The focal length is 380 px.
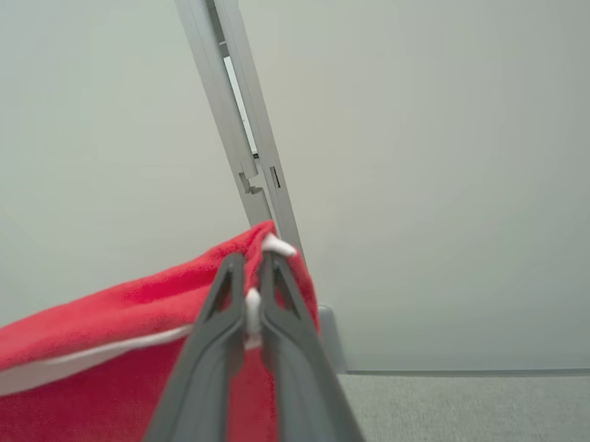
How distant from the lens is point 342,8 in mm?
470

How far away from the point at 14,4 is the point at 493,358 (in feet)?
3.044

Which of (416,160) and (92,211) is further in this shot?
(92,211)

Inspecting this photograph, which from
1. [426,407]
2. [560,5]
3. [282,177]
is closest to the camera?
[426,407]

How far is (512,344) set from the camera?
0.627 metres

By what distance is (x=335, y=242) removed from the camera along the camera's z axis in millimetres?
605

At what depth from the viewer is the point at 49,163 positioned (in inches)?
24.63

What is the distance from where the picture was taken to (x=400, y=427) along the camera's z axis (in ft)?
0.998

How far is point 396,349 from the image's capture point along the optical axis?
672 mm

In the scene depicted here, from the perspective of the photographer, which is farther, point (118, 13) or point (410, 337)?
point (410, 337)

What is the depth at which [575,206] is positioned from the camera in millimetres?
530

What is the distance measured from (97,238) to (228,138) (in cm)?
34.1

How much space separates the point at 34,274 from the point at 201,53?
0.609 metres

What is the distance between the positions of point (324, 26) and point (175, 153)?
0.925 ft

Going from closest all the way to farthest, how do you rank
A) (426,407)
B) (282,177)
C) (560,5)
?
1. (426,407)
2. (560,5)
3. (282,177)

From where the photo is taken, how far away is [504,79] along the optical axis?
48.1 centimetres

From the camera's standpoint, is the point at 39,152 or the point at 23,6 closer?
the point at 23,6

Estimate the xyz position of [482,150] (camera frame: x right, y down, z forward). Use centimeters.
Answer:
(23.4, -8.8, 51.7)

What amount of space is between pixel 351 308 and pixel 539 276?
0.880ft

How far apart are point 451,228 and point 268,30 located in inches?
14.41

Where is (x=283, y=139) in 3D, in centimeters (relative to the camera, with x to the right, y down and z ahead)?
(-1.9, -11.7, 55.0)

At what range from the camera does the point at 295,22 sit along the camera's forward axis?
484 mm

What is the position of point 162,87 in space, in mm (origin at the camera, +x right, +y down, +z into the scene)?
(-197, -199, 542)
